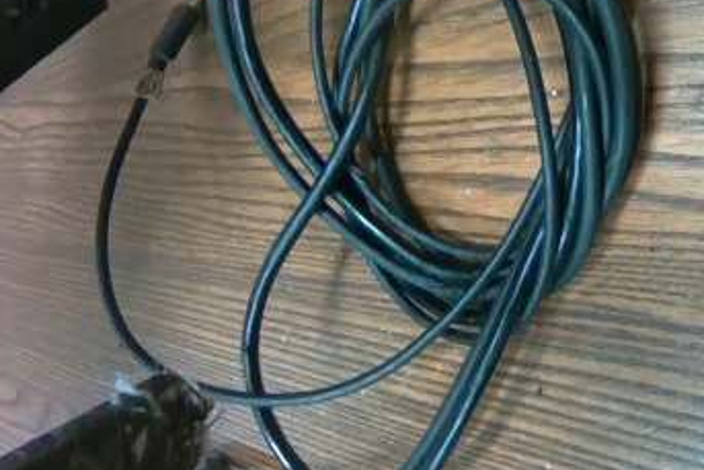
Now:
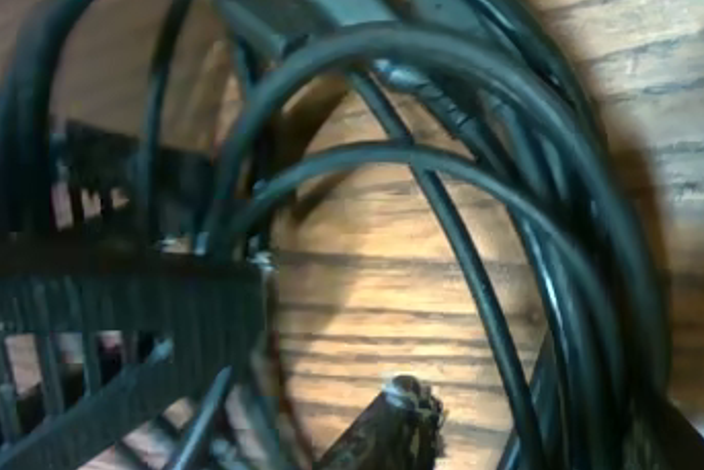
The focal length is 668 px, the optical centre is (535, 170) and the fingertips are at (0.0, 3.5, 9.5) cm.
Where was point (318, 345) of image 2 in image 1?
[412, 130]
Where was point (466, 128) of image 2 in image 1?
out of view
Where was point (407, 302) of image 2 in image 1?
[471, 92]
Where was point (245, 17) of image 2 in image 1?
out of view
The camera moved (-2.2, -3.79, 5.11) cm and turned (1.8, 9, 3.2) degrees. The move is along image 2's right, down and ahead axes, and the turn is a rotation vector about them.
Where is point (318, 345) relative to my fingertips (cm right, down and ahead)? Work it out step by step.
Same point in image 1: (412, 130)
Lens distortion: small
Corrected for the turn = (412, 130) rotated by (-1.8, -9, -3.2) degrees = (298, 160)
Parallax in y = 160 - 345 = -185 px
Pixels from centre = 160 - 170 = -10 px
Depth = (focal length * move down - pixels from centre * move ahead) / parallax = (668 * (-3.79) - (-10) * 5.11) / (-185) = (-2531.72 - (-51.1)) / (-185) = -2480.62 / (-185) = 13.4 cm
Right of the camera = (x - centre x) * depth / focal length = (318 - 535) * 13.4 / 668 = -4.4 cm
Down from the camera = (y - centre y) * depth / focal length = (345 - 170) * 13.4 / 668 = 3.5 cm
Offset = (right, down, depth) - fingertips = (-4.4, 3.5, 13.4) - (0.0, 3.5, 9.5) = (-4.4, 0.0, 3.9) cm
Would closing now pinch that exact spot? no
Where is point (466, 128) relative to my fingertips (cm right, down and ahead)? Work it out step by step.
Same point in image 1: out of view, so can't triangulate
Depth by eye ≈ 10.3 cm
Right of the camera = (x - centre x) * depth / focal length = (466 - 535) * 10.3 / 668 = -1.1 cm
Down from the camera = (y - centre y) * depth / focal length = (128 - 170) * 10.3 / 668 = -0.6 cm
Offset = (right, down, depth) - fingertips = (-1.1, -0.6, 10.3) - (0.0, 3.5, 9.5) = (-1.1, -4.1, 0.8) cm
Would closing now pinch that exact spot? no
